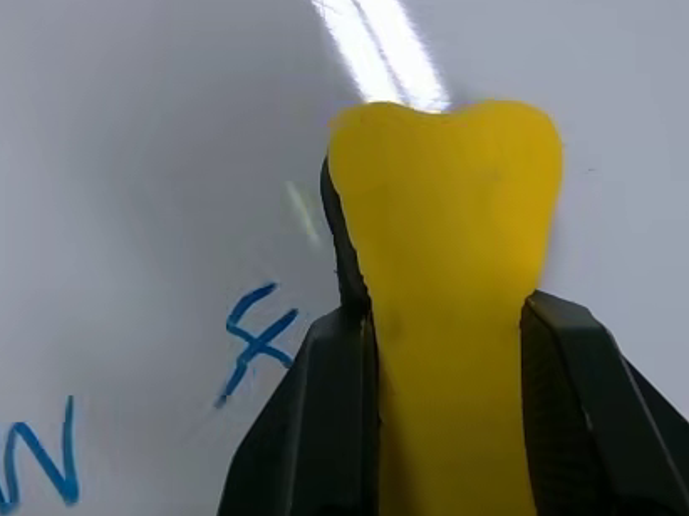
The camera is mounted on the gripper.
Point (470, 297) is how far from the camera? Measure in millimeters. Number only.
93

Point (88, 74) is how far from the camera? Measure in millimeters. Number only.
144

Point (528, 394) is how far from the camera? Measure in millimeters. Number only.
88

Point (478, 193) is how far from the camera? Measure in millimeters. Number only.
95

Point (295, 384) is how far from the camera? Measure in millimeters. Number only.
76

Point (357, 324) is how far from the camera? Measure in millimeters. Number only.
87

